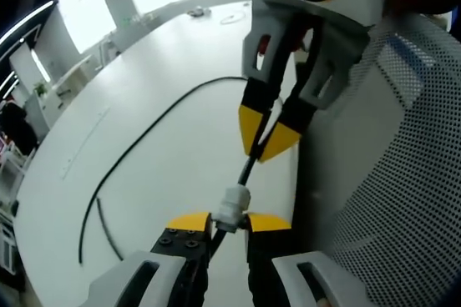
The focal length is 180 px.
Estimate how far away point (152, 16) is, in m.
2.050
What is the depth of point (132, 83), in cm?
57.6
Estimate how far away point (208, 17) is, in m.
1.094
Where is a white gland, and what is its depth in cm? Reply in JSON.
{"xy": [232, 203], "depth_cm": 10.7}
